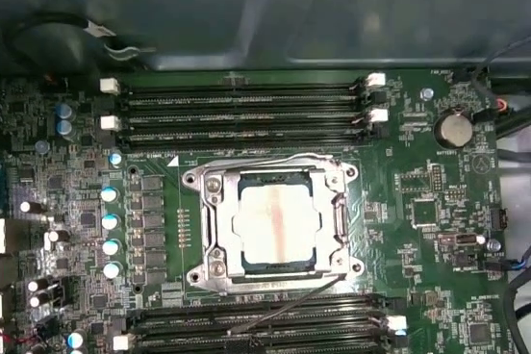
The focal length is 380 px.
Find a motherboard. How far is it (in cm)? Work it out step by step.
Position in the image: (198, 199)
Edge pixels: (22, 254), (503, 250)
Span in pixels = √((503 − 22)² + (254 − 250)²) = 481 px
Real span ≈ 28.1 cm
Distance from the camera = focal length × real span / span in pixels = 380 × 28.1 / 481 = 22.2 cm
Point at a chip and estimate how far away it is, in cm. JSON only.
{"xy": [480, 334], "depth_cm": 22.7}
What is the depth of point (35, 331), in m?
0.19
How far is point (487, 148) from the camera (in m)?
0.23
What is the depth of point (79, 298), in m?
0.21
